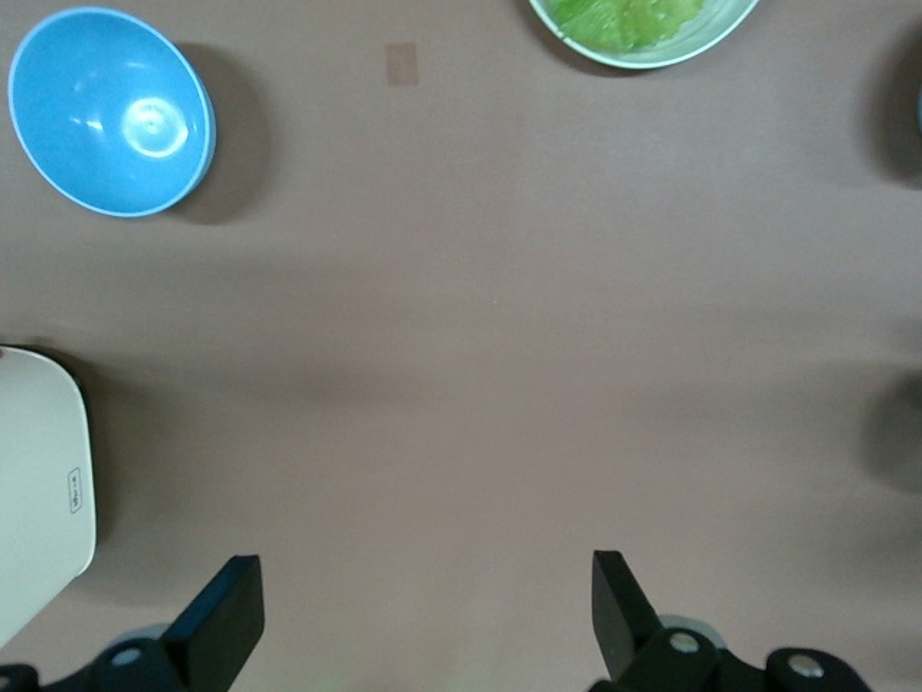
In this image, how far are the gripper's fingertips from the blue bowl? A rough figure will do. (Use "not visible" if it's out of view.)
Around 17 inches to the blue bowl.
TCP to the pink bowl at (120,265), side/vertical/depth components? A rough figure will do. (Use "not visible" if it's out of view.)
not visible
